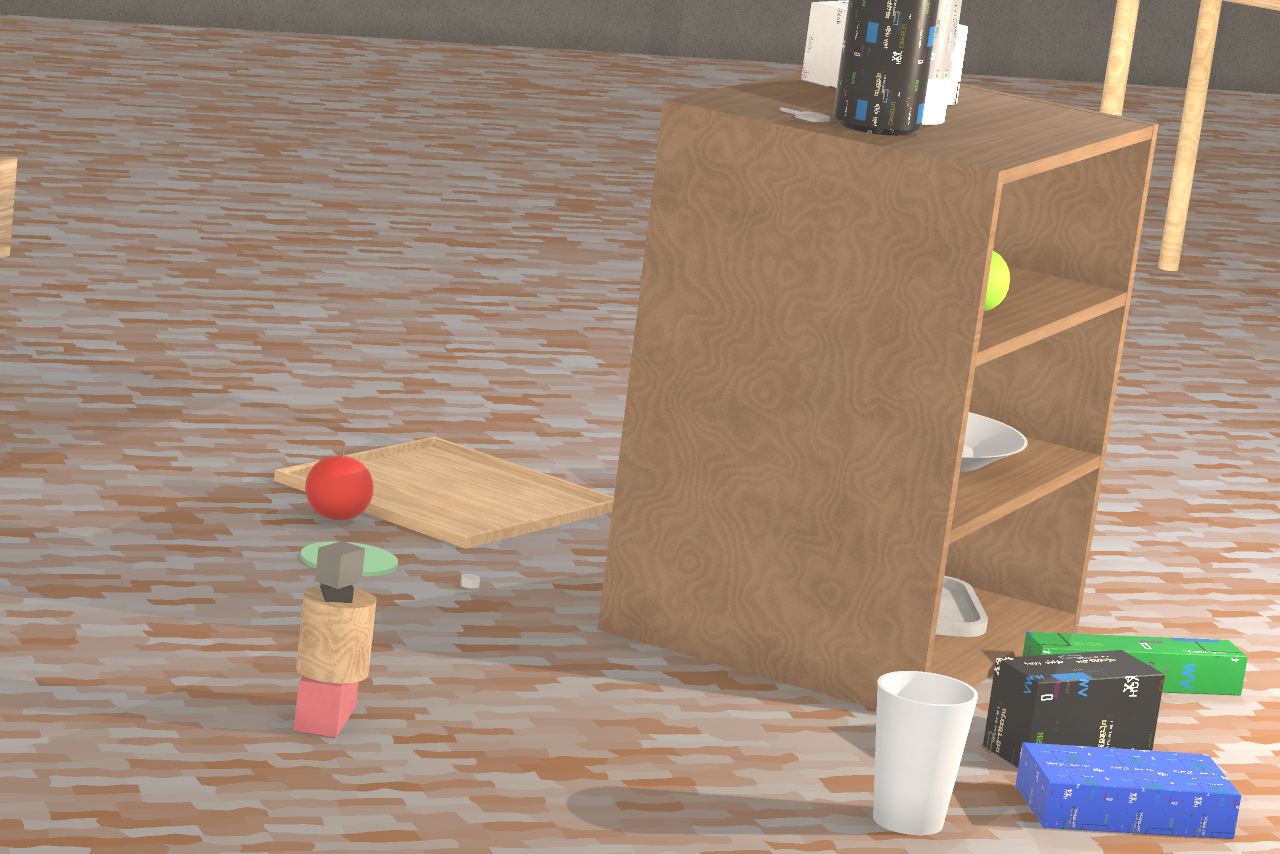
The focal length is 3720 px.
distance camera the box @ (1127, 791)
296cm
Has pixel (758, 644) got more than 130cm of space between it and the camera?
Yes
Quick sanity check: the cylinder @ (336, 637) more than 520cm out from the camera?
No
